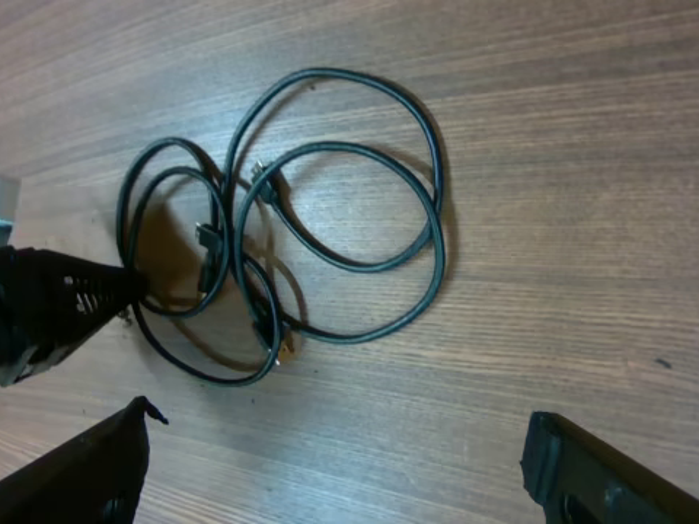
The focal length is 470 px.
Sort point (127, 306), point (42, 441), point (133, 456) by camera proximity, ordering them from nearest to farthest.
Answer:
point (133, 456) < point (127, 306) < point (42, 441)

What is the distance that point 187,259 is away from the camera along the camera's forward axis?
0.354 meters

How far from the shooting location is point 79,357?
0.423 m

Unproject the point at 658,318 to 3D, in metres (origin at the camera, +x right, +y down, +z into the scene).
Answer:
(0.146, 0.026, 0.223)

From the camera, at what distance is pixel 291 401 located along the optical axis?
32.2cm

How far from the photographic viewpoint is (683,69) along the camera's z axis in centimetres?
21.1

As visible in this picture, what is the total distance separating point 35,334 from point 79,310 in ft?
0.141

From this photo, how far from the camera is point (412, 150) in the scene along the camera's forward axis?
0.883 ft

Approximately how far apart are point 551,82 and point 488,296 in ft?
0.372

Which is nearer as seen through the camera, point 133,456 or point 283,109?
point 133,456

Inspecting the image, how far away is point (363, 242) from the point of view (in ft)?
0.945

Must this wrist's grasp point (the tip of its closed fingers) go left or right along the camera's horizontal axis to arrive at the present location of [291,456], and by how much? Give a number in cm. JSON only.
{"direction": "left", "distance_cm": 3.8}

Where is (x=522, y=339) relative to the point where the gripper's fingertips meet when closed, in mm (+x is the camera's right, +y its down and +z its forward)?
(93, 7, 157)

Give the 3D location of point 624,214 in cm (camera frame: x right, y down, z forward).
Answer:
(13.1, -2.3, 22.6)

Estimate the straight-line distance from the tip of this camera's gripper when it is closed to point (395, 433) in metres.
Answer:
0.208

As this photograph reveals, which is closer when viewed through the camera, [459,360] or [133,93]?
[459,360]

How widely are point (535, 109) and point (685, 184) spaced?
7.6 centimetres

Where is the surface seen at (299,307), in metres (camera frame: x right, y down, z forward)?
(-0.033, 0.030, 0.312)

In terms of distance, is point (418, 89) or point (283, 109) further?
point (283, 109)

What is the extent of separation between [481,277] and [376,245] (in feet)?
0.210

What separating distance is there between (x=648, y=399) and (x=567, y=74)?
16.3cm

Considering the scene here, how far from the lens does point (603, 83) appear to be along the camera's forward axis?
225 millimetres

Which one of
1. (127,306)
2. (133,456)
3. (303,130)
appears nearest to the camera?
(133,456)

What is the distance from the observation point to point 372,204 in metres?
0.283

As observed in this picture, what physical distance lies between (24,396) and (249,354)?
300mm

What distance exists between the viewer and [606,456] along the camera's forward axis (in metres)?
0.074

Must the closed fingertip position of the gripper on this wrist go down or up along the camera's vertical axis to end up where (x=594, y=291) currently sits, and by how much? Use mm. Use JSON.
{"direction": "up", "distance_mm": 20}
